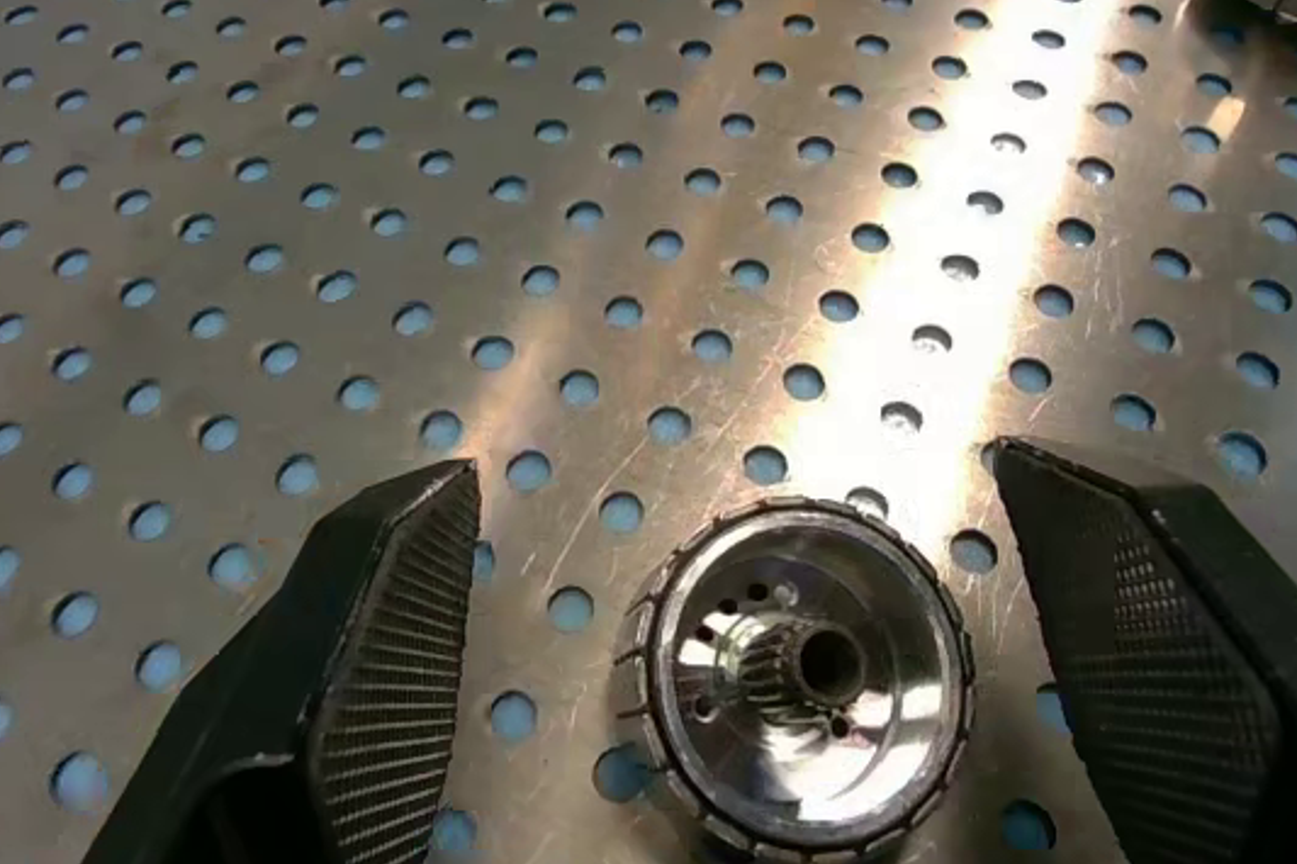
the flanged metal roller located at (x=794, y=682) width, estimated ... 0.04 metres
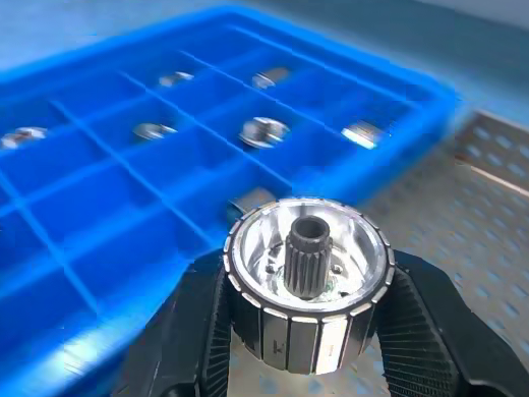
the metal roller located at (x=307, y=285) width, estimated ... 0.03 metres
